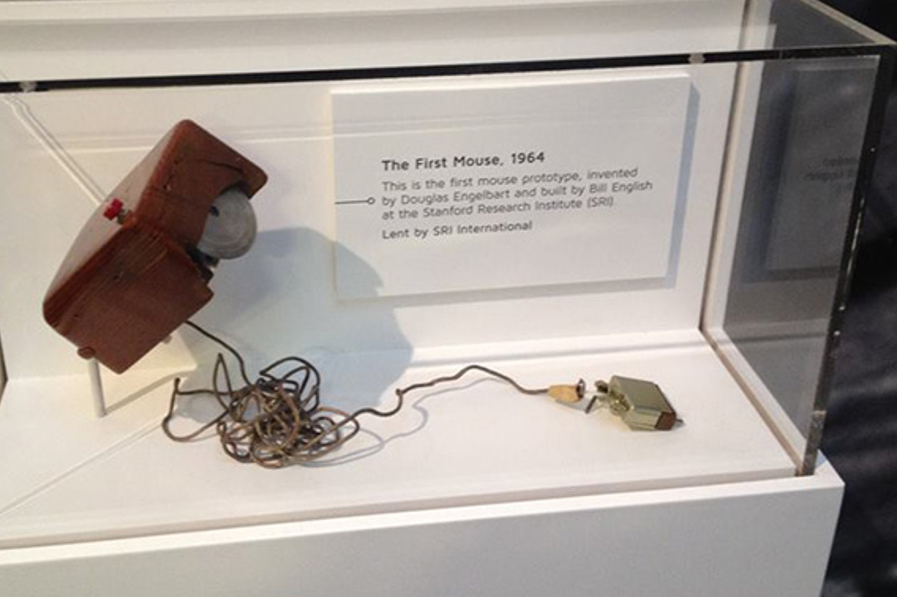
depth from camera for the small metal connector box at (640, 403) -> approximately 77.9cm
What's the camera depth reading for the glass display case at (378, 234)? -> approximately 78.9cm
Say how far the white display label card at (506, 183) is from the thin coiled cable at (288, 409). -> approximately 14.2cm
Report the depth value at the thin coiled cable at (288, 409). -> approximately 77.5cm
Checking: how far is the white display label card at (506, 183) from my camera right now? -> approximately 78.5cm
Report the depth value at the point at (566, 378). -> approximately 81.3cm
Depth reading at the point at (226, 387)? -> approximately 80.4cm
